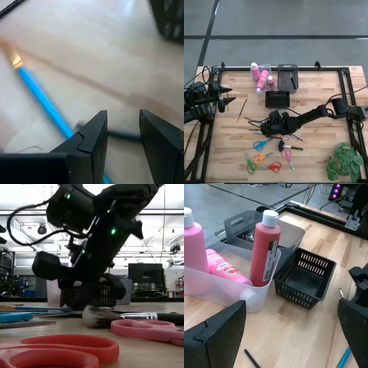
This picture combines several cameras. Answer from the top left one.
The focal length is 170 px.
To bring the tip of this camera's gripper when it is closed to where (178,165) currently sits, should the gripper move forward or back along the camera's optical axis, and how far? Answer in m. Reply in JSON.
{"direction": "back", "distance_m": 0.052}

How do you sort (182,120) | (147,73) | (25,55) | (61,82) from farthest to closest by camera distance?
1. (25,55)
2. (61,82)
3. (147,73)
4. (182,120)

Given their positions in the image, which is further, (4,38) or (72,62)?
(4,38)

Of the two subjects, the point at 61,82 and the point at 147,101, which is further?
the point at 61,82

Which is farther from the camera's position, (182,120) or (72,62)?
(72,62)

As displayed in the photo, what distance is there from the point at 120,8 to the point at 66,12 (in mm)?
61

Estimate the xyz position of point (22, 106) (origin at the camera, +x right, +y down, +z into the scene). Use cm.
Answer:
(-5.9, 1.2, 15.1)

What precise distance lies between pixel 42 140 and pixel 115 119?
0.06 metres

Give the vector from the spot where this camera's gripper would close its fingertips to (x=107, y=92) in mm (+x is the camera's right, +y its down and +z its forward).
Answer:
(-10, -19, 25)

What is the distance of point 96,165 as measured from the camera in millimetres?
69

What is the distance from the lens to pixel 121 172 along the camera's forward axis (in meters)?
0.10

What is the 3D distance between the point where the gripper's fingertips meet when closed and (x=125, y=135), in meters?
0.01

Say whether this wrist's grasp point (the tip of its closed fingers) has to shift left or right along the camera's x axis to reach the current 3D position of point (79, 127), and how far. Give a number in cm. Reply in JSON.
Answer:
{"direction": "left", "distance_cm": 3.2}

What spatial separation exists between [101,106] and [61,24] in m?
0.11

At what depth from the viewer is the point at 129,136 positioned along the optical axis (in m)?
0.11

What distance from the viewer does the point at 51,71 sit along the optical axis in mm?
159

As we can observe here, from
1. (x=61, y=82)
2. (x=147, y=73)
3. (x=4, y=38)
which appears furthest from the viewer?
(x=4, y=38)

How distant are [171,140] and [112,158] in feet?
0.19

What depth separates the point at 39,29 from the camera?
18.6 centimetres

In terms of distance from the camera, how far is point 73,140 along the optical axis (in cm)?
6.8

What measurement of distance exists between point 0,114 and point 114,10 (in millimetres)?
145

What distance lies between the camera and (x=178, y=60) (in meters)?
0.12

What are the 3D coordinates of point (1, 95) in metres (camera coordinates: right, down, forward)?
(-0.083, 0.004, 0.163)

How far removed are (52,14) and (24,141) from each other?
0.14 metres

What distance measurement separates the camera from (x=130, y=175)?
0.337 ft

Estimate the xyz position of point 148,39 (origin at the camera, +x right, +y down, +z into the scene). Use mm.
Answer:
(49, -46, 140)

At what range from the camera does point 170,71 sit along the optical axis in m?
0.12
